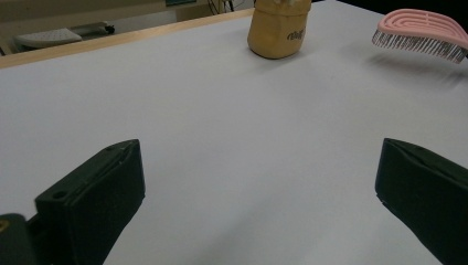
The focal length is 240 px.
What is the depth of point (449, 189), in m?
0.064
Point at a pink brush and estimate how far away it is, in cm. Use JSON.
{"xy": [413, 30], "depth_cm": 30.6}
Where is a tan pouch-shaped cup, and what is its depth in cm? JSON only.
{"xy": [277, 32], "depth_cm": 31.8}
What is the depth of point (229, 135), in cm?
22.4
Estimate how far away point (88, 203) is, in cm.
6.0
